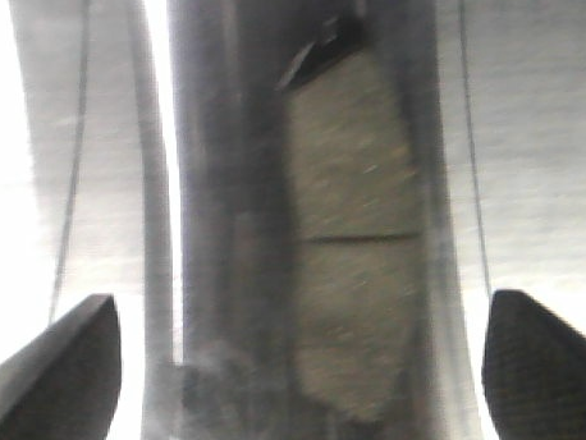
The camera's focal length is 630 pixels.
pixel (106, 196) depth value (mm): 184
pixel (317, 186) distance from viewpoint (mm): 174
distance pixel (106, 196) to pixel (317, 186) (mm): 61
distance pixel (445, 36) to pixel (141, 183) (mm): 95
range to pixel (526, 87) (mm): 171
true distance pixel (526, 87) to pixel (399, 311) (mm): 74
